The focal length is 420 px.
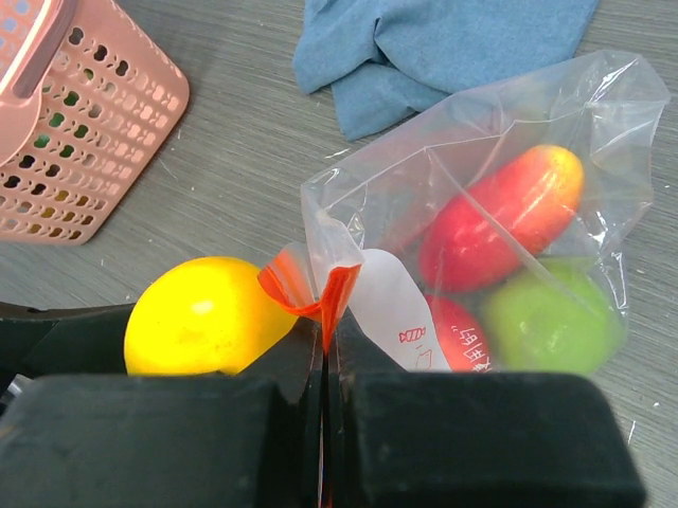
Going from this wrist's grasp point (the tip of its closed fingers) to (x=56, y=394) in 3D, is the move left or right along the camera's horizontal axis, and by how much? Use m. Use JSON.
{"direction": "left", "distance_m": 0.021}

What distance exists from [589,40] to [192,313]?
0.363 m

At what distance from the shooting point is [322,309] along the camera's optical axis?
12.1 centimetres

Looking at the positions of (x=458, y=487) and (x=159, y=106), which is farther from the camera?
(x=159, y=106)

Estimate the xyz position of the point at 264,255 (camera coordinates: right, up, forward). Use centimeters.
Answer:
(-6.5, 0.3, 39.4)

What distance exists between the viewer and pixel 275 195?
399mm

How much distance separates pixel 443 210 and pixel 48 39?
298mm

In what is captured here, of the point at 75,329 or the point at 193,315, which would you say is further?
the point at 75,329

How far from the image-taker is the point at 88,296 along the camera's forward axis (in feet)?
1.509

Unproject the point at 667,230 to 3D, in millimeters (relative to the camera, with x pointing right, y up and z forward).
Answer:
(236, 20, 290)

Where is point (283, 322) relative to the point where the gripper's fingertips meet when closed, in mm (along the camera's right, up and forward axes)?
(-17, -6, 7)

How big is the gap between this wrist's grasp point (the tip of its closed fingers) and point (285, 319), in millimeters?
19

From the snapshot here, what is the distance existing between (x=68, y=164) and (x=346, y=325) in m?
0.374

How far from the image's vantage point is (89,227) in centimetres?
44.8

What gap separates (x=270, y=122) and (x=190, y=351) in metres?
0.318

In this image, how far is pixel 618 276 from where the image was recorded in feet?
0.967

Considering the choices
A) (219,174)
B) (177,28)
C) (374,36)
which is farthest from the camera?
(177,28)

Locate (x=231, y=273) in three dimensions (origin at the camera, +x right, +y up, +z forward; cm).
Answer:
(-3.9, -0.6, 15.9)

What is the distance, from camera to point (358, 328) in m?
0.112

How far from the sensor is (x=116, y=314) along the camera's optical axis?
19.4 cm

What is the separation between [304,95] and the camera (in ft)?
1.324

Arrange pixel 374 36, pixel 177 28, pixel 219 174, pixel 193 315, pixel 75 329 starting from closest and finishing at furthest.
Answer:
pixel 193 315, pixel 75 329, pixel 374 36, pixel 219 174, pixel 177 28

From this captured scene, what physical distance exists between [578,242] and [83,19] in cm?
39.9

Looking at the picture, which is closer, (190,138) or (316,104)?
(316,104)

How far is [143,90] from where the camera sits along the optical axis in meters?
0.386

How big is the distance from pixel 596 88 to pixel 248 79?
314 millimetres

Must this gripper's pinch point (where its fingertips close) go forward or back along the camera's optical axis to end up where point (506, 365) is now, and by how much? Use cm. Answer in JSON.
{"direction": "forward", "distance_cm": 11.8}
